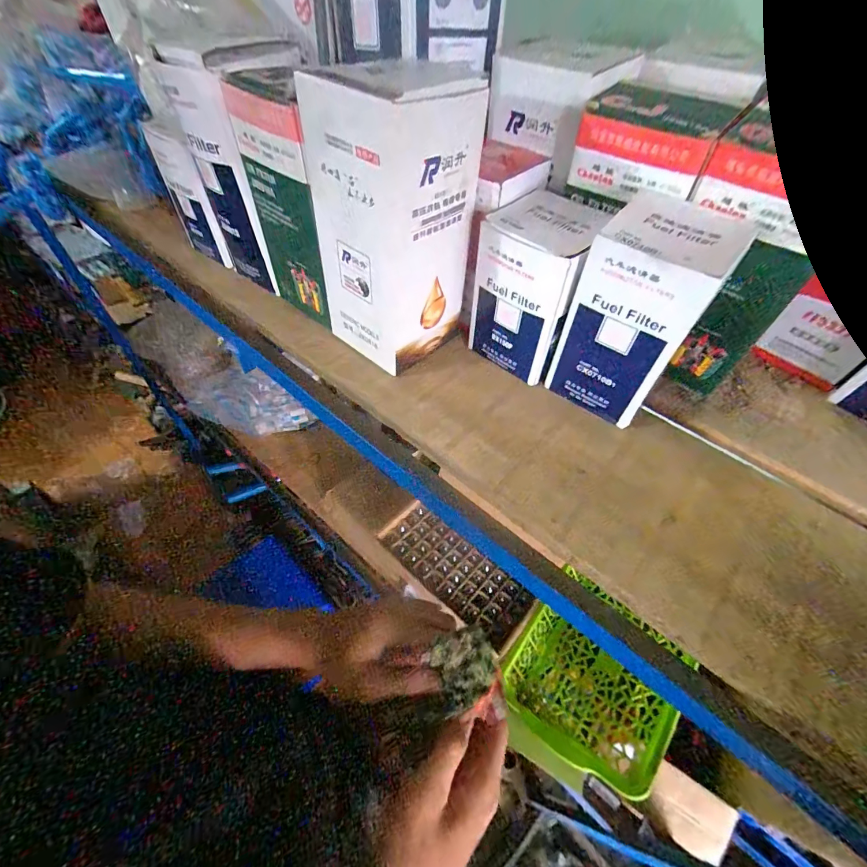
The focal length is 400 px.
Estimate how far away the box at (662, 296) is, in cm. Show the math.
Opposite edges: (697, 205), (566, 399)
Actual size ≈ 19.5 cm
Apparent size = √((697 − 566)² + (399 − 205)²) = 234 px
Distance = focal length × actual size / apparent size = 400 × 19.5 / 234 = 33.3 cm
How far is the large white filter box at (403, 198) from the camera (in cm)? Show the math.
Opposite edges: (363, 63), (396, 375)
Actual size ≈ 27.0 cm
Apparent size = √((396 − 363)² + (375 − 63)²) = 314 px
Distance = focal length × actual size / apparent size = 400 × 27.0 / 314 = 34.4 cm
